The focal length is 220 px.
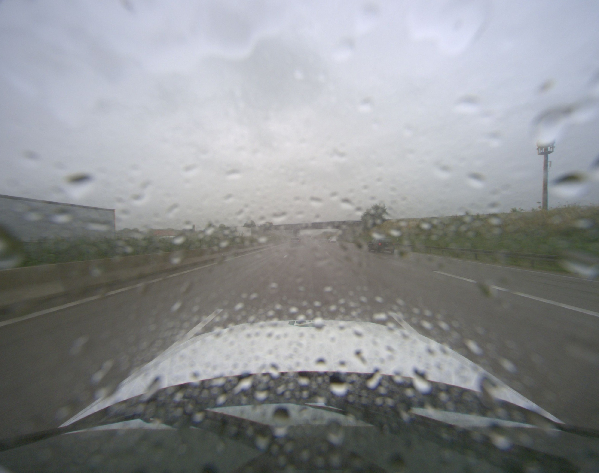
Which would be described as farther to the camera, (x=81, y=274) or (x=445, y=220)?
(x=445, y=220)

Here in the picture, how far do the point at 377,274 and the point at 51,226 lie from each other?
2243 centimetres

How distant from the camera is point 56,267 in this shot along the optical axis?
6.05 m

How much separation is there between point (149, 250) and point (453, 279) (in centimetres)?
1257

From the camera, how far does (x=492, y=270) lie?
9.93m

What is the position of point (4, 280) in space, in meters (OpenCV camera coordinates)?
(-6.75, 1.00, 5.06)

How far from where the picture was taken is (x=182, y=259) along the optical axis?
1232cm

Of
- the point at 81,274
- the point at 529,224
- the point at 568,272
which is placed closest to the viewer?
the point at 81,274

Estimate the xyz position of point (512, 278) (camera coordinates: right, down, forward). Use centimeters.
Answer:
(735, 152, 788)

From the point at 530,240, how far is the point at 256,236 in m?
27.5

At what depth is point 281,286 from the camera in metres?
6.91

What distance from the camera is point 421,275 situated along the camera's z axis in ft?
27.7

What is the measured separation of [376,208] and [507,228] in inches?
1988

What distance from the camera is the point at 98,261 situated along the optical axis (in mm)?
7363

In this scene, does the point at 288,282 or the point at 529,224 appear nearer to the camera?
the point at 288,282

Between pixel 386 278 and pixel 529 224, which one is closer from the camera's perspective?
pixel 386 278

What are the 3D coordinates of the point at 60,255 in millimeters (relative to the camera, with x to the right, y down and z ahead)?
(-7249, 590, 6690)

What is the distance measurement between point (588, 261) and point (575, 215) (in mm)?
8423

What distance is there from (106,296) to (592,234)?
22.8 meters

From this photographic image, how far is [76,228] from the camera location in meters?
18.0

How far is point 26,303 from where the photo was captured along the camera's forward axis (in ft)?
17.4

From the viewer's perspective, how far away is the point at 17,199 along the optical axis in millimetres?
14293

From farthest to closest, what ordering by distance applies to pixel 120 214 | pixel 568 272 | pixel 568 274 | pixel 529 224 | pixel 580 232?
pixel 120 214 → pixel 529 224 → pixel 580 232 → pixel 568 272 → pixel 568 274
